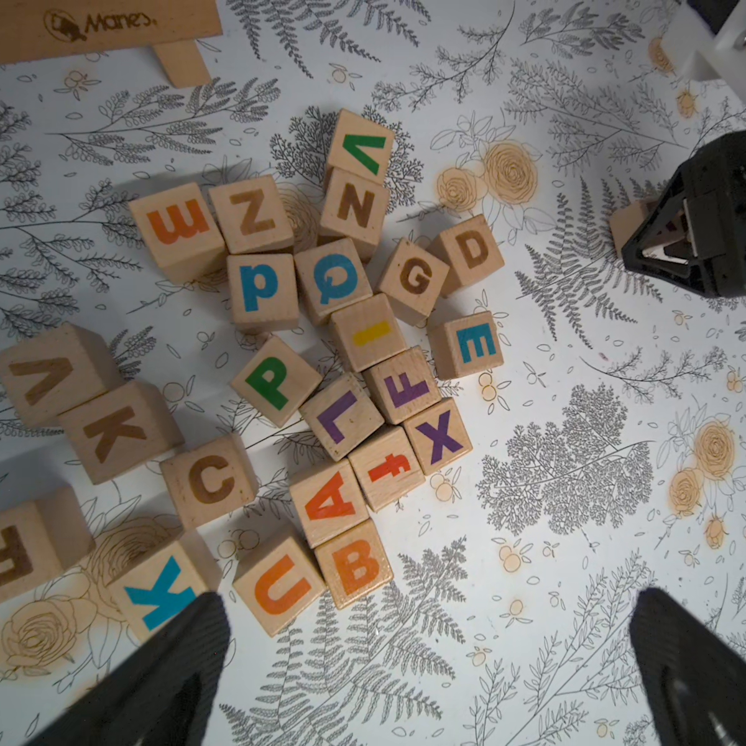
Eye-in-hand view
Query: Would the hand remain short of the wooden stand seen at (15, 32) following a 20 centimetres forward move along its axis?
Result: no
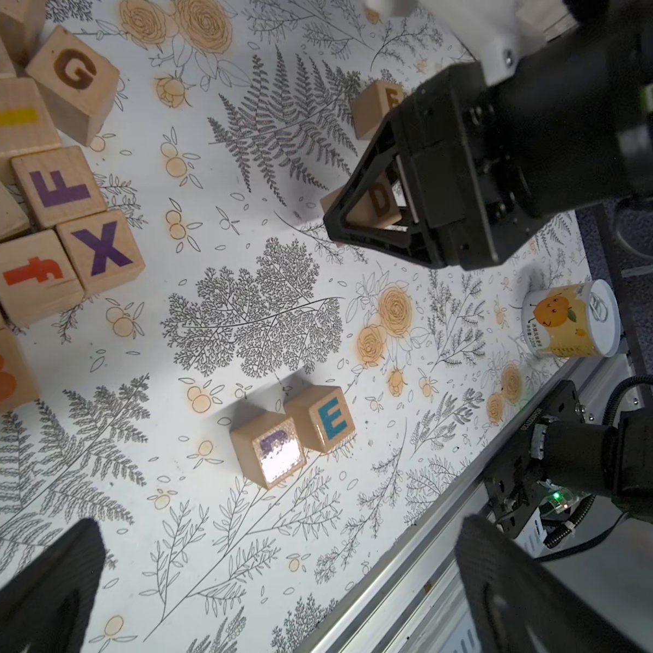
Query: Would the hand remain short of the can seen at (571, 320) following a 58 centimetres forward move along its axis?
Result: no
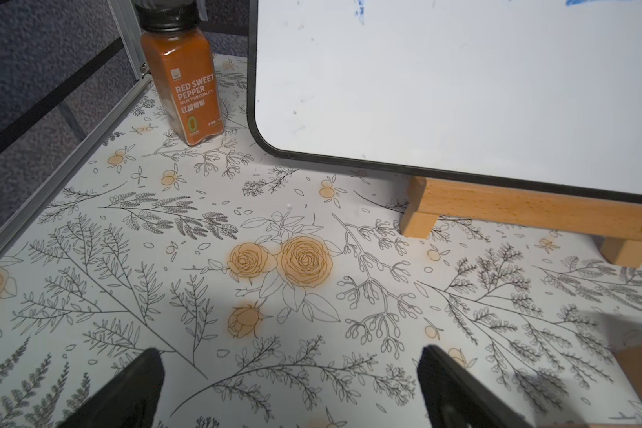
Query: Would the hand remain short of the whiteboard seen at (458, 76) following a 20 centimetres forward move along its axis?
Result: no
